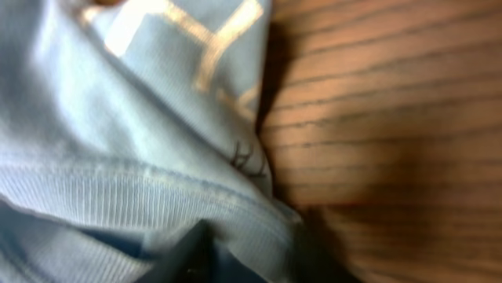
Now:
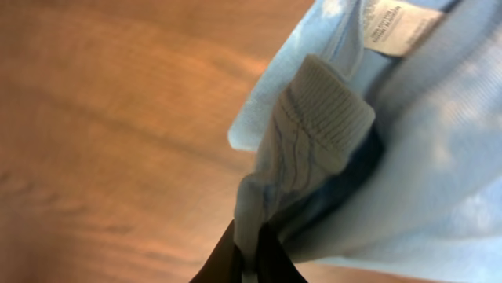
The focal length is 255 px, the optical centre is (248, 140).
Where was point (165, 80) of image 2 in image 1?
out of view
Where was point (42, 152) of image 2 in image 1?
out of view
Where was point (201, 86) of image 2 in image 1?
out of view
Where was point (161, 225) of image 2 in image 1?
out of view
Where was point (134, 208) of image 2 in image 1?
out of view
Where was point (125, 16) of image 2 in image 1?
out of view
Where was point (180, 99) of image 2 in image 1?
out of view
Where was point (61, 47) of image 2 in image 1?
out of view
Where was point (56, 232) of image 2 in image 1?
out of view
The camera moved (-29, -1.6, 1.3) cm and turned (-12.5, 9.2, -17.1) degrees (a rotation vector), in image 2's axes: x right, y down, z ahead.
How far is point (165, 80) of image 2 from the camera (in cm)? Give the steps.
In image 1: out of view, so can't triangulate
Depth ~ 19.0 cm
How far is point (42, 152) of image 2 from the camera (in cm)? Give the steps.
In image 1: out of view, so can't triangulate
Depth ~ 23.4 cm
